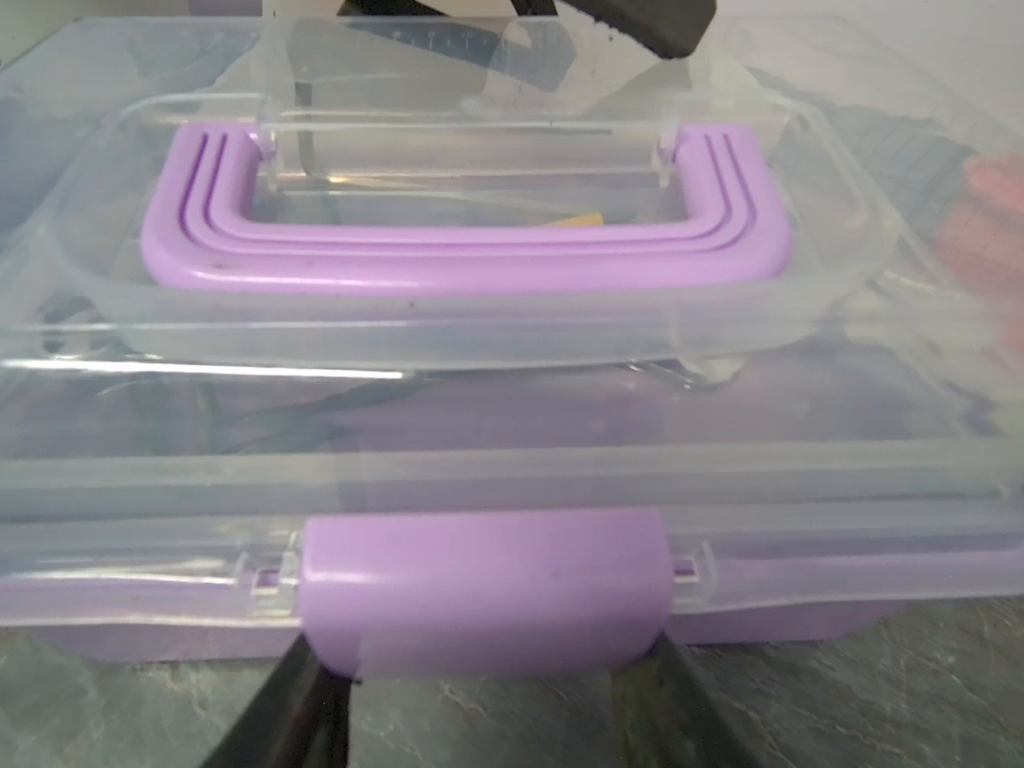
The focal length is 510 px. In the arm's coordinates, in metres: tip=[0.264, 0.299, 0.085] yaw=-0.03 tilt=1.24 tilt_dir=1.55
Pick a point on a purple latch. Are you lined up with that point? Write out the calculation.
Purple latch: at (482, 583)
Going straight down, the gripper lands at: (473, 634)
Offset right in the picture ≈ 0.001 m
Offset up in the picture ≈ -0.006 m, ignoring height (the point only appears above the landing spot because of the viewpoint)
Picture right, in the arm's axes = (cos(yaw), sin(yaw)) = (cos(-0.03), sin(-0.03)) = (1.000, -0.030)
Picture up, in the arm's axes = (-sin(yaw), cos(yaw)) = (0.030, 1.000)
Move = offset right · picture right + offset up · picture up = 0.001 · (1.000, -0.030) + (-0.006) · (0.030, 1.000) = (0.001, -0.006) m
New position = tip + move = (0.264, 0.299) + (0.001, -0.006) = (0.265, 0.293) m
Length of the move = √(0.001² + (-0.006)²) = 0.006 m
Lined up (within 0.02 m)? 0.006 < 0.02, so yes
